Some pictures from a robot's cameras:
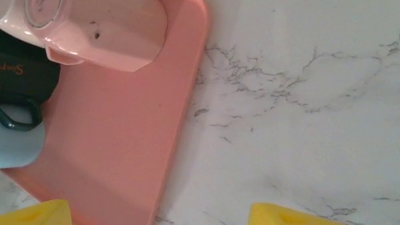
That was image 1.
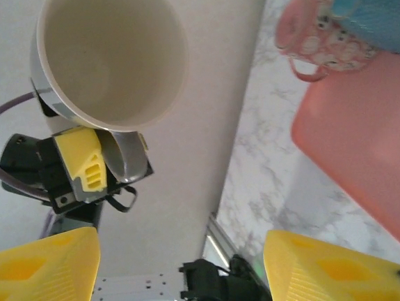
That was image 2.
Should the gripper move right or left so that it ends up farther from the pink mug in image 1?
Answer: right
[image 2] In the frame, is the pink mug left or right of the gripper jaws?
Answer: right
